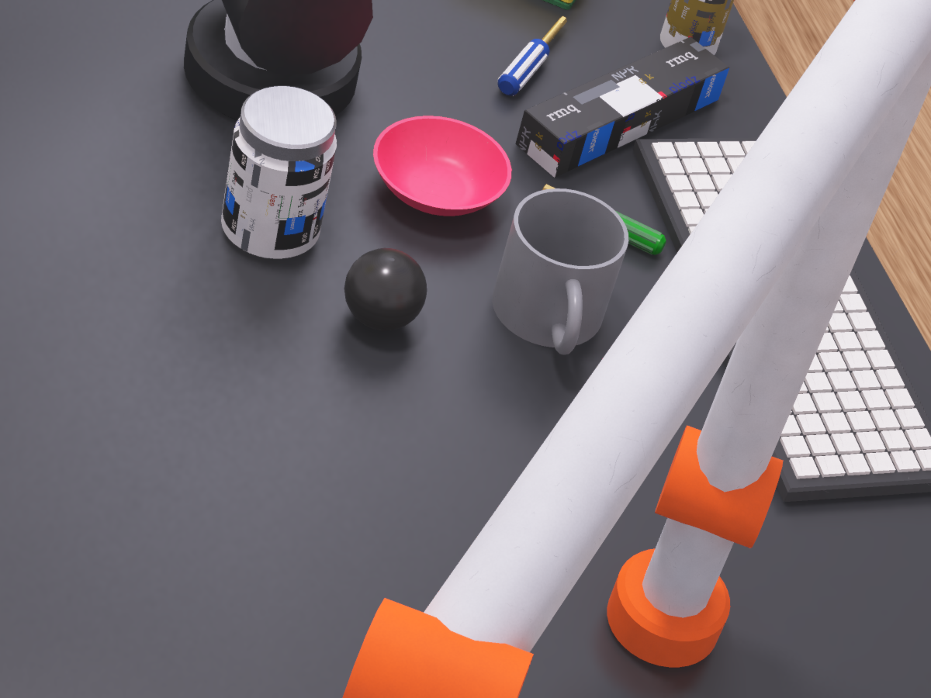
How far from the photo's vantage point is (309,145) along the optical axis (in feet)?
4.73

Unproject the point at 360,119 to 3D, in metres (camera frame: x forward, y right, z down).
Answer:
(1.638, -0.080, -0.175)

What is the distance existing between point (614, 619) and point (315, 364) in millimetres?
278

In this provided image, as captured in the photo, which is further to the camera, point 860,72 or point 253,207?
point 253,207

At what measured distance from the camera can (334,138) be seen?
147.9 cm

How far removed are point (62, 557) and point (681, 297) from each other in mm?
552

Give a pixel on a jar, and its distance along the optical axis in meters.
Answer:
[279, 172], 1.448 meters

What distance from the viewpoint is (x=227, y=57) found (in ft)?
5.26

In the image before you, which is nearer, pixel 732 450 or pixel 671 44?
pixel 732 450

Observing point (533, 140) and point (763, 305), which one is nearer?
point (763, 305)

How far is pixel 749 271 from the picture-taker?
0.90 m

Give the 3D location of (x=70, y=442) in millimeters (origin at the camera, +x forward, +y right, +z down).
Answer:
(1361, -251, 59)

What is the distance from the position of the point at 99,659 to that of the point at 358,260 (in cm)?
35.0

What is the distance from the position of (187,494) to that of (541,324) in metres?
0.29

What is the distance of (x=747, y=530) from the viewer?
1232mm

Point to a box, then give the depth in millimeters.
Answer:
[621, 106], 1652 millimeters

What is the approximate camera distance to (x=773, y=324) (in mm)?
1148

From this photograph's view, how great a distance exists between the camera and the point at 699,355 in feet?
2.87

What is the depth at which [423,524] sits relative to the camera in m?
1.37
